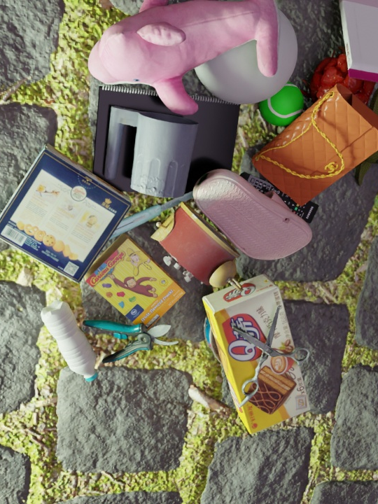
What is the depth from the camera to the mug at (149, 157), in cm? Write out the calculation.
Edges: (105, 147), (191, 160)
Real span across the view ≈ 12.1 cm
Apparent span = √((191 − 105)² + (160 − 147)²) = 87 px
Focal length ≈ 640 px
Distance = focal length × real span ÷ apparent span = 640 × 12.1 ÷ 87 = 89.0 cm
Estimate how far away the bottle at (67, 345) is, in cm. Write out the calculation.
Edges: (50, 304), (93, 379)
Real span across the view ≈ 13.2 cm
Apparent span = √((93 − 50)² + (379 − 304)²) = 86 px
Distance = focal length × real span ÷ apparent span = 640 × 13.2 ÷ 86 = 98.2 cm
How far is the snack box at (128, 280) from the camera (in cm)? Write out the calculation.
Edges: (100, 254), (163, 315)
Real span across the view ≈ 13.3 cm
Apparent span = √((163 − 100)² + (315 − 254)²) = 88 px
Distance = focal length × real span ÷ apparent span = 640 × 13.3 ÷ 88 = 96.7 cm
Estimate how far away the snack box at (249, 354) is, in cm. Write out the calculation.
Edges: (235, 283), (284, 420)
Real span across the view ≈ 22.8 cm
Apparent span = √((284 − 235)² + (420 − 283)²) = 145 px
Distance = focal length × real span ÷ apparent span = 640 × 22.8 ÷ 145 = 100.6 cm
